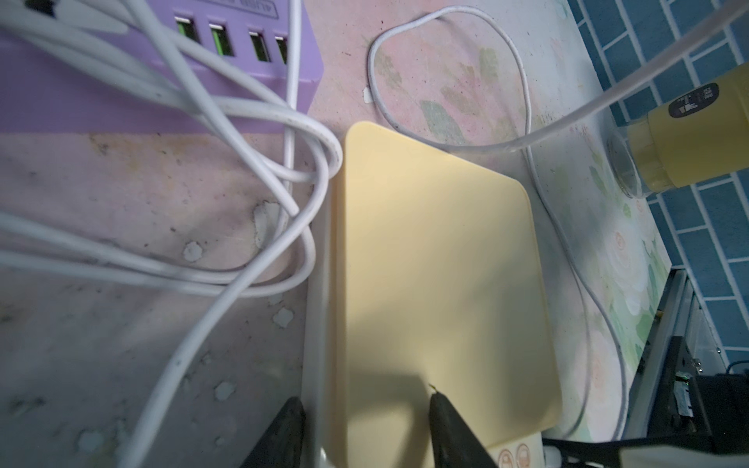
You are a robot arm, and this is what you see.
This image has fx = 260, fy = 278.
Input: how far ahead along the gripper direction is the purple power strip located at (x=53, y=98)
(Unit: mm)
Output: 21 millimeters
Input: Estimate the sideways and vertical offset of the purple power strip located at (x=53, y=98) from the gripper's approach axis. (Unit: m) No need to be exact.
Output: Left by 0.09 meters and up by 0.09 meters
